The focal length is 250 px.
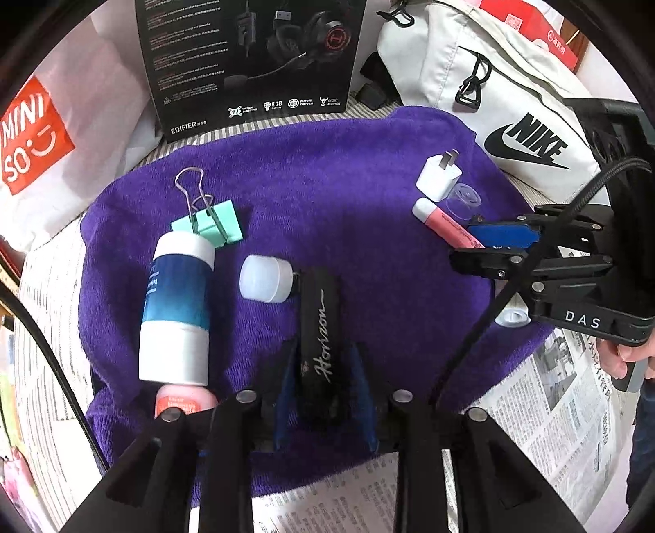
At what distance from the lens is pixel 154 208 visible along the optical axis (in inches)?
5.73

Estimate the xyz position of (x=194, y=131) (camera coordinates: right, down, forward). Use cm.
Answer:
(-13.8, -16.4, 20.6)

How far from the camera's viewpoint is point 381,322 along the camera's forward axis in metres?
0.14

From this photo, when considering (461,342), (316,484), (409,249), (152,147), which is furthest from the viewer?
(152,147)

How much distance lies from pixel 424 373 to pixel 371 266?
0.07m

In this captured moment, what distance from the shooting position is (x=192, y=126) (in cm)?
19.9

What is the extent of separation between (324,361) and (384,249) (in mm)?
85

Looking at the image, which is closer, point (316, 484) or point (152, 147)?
point (316, 484)

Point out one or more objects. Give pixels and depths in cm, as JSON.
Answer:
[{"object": "black case", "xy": [319, 328], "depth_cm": 12.2}, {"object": "purple towel", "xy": [328, 197], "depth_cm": 17.6}]

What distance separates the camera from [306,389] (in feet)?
0.36

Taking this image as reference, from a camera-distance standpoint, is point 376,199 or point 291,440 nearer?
point 291,440

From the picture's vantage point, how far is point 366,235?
6.47 inches

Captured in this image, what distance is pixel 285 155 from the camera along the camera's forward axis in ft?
0.57

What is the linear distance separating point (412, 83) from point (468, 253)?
0.730 ft

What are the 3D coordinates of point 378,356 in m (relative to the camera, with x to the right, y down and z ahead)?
(0.030, 0.039, 0.131)

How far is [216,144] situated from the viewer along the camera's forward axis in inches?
5.93

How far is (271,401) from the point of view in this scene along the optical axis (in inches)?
2.87

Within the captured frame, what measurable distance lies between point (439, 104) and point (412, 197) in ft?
0.43
